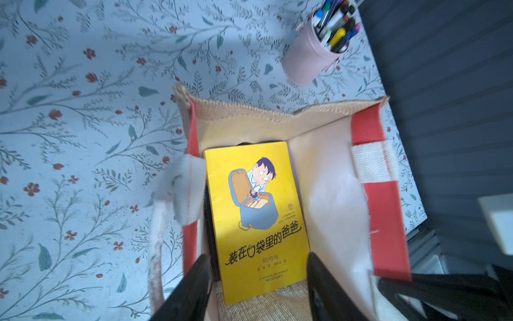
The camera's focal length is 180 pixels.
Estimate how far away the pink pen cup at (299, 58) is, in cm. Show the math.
True size: about 10.6 cm
Edges: (284, 72), (320, 41)
Apparent size = sqrt((320 - 284)^2 + (72 - 41)^2) = 48 px
Depth = focal length * true size / apparent size = 180 * 10.6 / 48 = 39.8 cm
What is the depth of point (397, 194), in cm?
17.2
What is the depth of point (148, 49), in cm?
33.2
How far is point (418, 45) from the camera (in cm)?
47.7
